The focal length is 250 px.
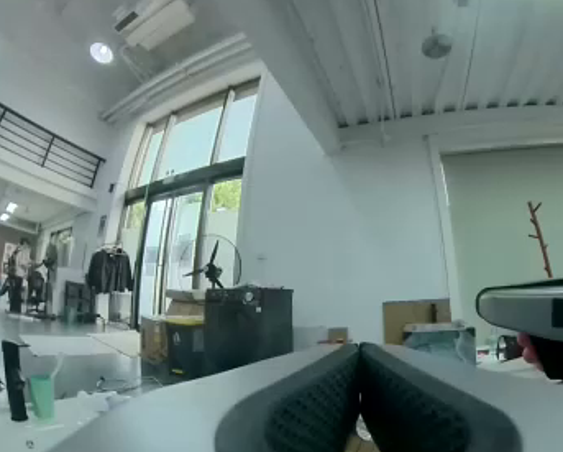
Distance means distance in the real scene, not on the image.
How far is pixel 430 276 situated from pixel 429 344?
2.616ft

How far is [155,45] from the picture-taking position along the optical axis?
4.901m

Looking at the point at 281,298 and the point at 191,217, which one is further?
the point at 191,217

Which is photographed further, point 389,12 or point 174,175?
point 174,175

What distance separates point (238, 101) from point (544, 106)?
16.920 feet

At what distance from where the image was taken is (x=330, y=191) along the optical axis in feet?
9.466

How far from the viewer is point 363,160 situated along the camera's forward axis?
276.9cm

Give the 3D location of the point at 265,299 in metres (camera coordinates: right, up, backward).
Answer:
(-0.148, -0.604, -2.056)

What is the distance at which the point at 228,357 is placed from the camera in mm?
2044

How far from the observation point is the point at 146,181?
583.5cm

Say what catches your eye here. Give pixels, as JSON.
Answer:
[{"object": "cup", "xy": [41, 390]}]

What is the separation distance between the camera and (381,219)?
2.497 m

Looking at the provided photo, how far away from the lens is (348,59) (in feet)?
6.423

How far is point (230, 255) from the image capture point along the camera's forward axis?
3480mm

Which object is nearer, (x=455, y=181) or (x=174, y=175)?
(x=455, y=181)

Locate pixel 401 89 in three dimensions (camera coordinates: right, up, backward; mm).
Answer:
(1166, 1446, -2166)

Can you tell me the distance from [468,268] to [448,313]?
1.736 feet

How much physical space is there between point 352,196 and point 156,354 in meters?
2.924
